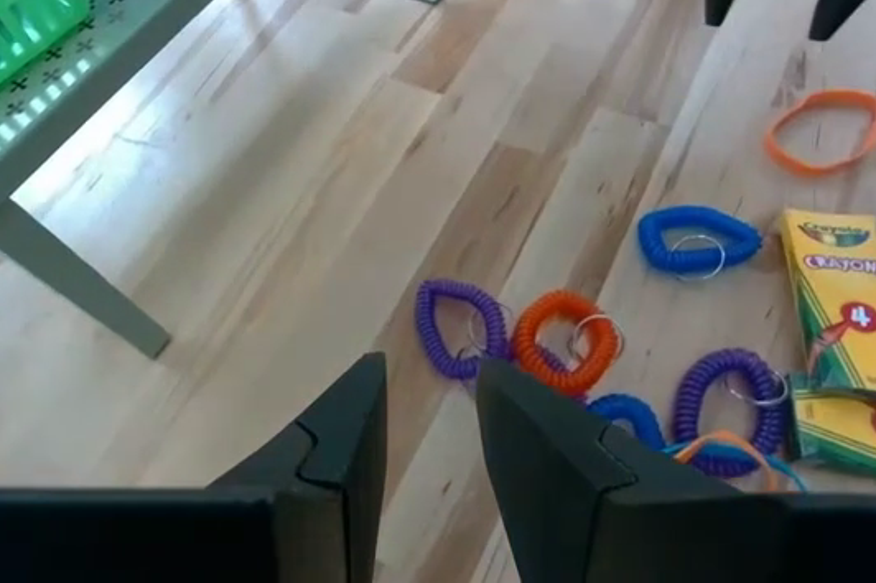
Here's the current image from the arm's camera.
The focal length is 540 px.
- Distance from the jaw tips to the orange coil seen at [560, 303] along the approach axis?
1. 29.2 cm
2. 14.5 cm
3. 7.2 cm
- 2. 14.5 cm
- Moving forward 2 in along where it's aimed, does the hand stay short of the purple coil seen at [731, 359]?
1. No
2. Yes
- 2. Yes
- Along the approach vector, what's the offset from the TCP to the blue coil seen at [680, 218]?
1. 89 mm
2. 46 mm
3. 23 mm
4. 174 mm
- 4. 174 mm
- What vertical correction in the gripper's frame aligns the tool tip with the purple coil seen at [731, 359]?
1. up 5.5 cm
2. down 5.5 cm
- 2. down 5.5 cm
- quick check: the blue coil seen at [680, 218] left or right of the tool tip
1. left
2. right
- 2. right
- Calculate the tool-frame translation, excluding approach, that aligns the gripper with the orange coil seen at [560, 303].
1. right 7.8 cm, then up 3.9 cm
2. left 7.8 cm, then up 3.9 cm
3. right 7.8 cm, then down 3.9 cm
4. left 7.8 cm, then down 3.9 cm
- 3. right 7.8 cm, then down 3.9 cm
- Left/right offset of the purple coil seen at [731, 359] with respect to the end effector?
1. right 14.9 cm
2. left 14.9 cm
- 1. right 14.9 cm
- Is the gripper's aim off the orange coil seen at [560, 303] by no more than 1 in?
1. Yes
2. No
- 2. No
